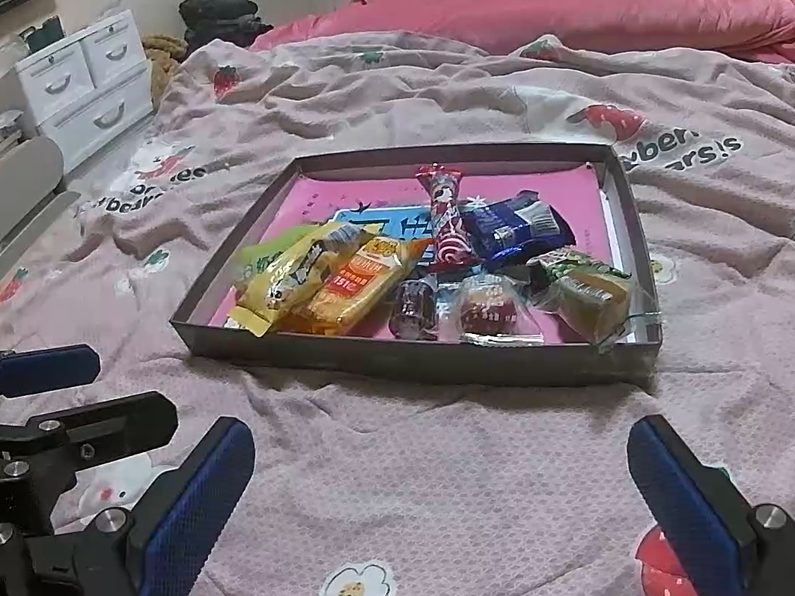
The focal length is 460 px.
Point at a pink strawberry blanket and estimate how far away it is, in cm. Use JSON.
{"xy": [426, 560], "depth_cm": 17.6}
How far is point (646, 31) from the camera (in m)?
0.65
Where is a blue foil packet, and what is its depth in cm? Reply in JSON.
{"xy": [509, 232], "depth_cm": 28.8}
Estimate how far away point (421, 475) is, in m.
0.21
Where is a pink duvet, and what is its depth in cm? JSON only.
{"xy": [638, 5], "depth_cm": 65.0}
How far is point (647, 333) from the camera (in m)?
0.23
